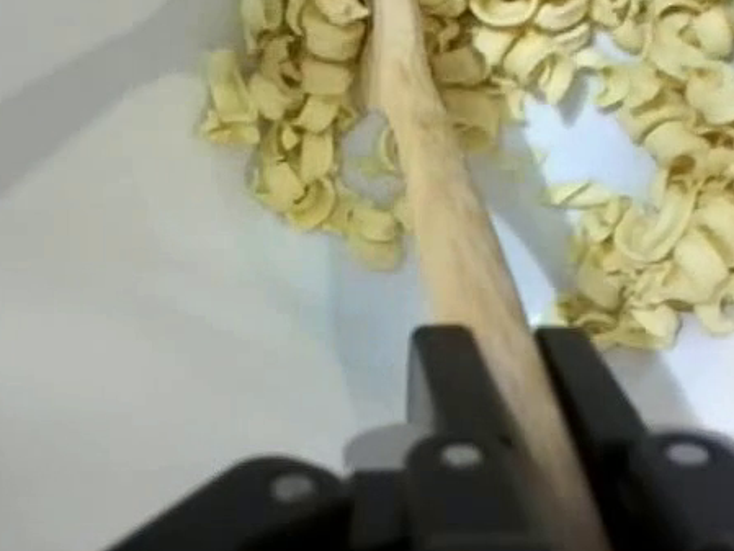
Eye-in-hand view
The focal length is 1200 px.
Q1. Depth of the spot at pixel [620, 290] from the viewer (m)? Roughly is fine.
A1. 0.37 metres

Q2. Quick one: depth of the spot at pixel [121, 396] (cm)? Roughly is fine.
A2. 32 centimetres

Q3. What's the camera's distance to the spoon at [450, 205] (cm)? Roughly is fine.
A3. 20 centimetres

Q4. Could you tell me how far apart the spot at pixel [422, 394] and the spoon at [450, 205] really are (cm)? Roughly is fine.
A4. 5 centimetres

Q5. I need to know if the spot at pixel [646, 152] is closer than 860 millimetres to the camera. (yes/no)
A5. Yes

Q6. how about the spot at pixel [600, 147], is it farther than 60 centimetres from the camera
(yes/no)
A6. No

